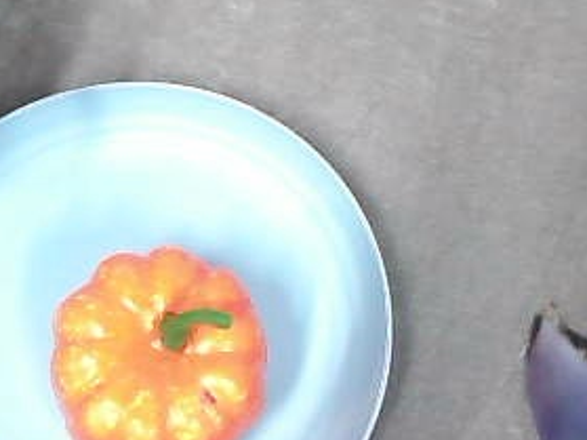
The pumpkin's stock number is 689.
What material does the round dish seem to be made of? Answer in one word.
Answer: Plastic
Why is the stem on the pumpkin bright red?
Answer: The pumpkin's stem is actually green, not red.
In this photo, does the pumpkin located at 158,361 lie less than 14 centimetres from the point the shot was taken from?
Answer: no
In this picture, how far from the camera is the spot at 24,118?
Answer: 38.5 centimetres
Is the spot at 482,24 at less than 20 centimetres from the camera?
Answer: no
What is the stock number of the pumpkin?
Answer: The pumpkin's stock number is 689.
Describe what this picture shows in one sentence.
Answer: A shiny orange toy-like pumpkin with a green stem sits on a light blue plate on a grey surface, with part of a purple object at the lower right edge.
